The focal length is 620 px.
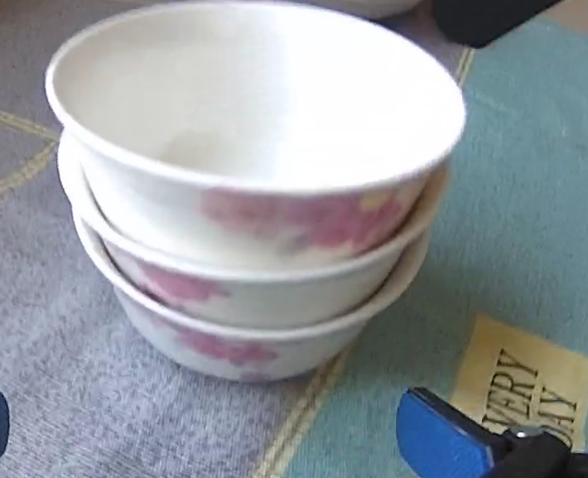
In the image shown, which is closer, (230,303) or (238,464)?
(230,303)

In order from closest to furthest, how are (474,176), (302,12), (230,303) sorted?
(230,303) < (302,12) < (474,176)

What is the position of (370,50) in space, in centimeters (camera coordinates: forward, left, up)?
(18.8, -2.5, 5.9)

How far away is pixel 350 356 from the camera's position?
0.205 meters

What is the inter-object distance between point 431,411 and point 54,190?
0.597ft

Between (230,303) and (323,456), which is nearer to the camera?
(230,303)

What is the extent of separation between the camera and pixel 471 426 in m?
0.119

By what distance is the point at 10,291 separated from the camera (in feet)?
0.668

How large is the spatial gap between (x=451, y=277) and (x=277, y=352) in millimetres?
103

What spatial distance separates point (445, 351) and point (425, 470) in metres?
0.087

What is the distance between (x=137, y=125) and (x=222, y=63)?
38 mm

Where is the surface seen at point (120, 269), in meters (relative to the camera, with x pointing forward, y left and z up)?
(0.151, 0.044, -0.008)

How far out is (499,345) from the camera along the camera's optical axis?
0.218m

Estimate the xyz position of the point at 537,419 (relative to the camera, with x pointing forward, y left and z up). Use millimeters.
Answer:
(195, -86, -61)

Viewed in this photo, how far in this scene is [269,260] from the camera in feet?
0.434

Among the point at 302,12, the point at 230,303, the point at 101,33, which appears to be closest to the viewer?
the point at 230,303

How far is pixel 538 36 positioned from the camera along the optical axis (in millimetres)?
423

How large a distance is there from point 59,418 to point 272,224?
102 millimetres

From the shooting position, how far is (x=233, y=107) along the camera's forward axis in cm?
20.4

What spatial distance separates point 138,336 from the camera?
197 millimetres

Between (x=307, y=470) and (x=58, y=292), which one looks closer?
(x=307, y=470)

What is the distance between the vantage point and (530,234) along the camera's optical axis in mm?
263

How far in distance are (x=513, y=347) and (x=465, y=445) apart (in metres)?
0.113
